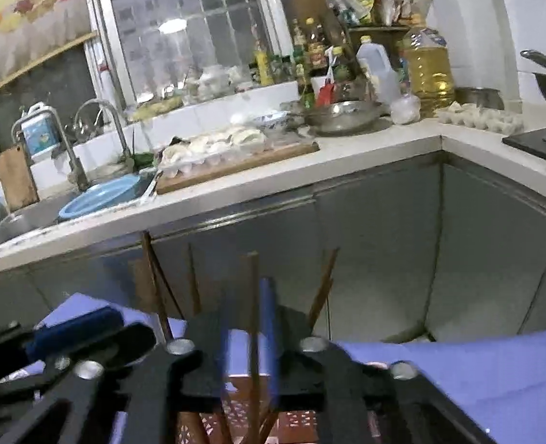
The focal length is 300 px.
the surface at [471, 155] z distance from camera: 563 millimetres
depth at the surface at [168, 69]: 1109 millimetres
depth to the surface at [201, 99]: 1012 millimetres
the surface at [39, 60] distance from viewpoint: 812 millimetres
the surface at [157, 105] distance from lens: 993 millimetres
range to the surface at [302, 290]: 737 millimetres
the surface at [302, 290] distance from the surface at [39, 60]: 1340 millimetres
